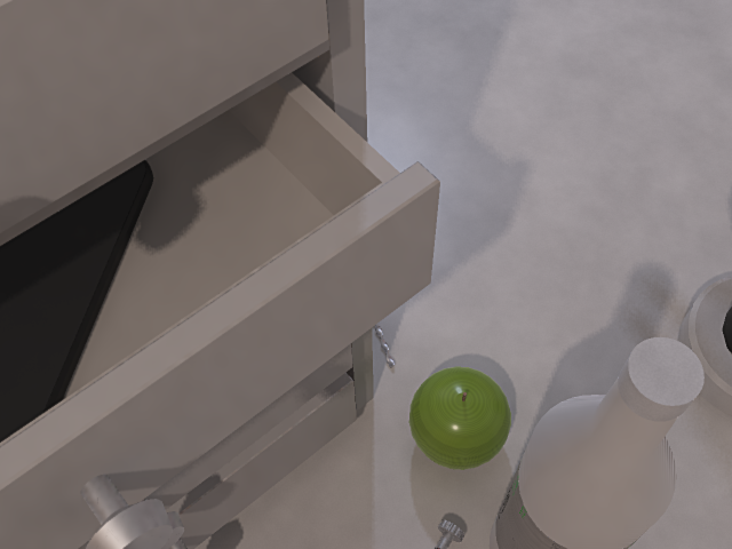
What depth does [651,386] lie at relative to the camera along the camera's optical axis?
13.01 inches

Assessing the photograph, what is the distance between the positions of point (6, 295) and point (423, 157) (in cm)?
48.5

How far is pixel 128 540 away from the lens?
0.844ft

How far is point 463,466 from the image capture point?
58.7 centimetres

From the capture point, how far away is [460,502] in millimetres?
610

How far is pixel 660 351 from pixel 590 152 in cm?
46.7

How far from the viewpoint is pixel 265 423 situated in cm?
51.0

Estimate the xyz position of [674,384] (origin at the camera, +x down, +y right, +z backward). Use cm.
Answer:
(4.4, 12.2, -33.1)

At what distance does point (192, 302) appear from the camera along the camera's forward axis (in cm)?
35.4

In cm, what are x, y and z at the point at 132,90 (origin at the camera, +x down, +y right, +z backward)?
(-5.6, -7.1, -25.7)

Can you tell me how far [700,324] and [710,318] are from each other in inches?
0.40

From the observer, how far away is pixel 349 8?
31.7 centimetres

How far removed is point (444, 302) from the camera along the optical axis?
69.5cm

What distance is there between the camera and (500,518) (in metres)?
0.537

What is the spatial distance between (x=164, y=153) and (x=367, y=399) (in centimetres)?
30.9

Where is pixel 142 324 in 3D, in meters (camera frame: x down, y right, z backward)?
(0.021, -0.092, -0.349)

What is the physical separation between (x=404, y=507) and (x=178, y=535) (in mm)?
199
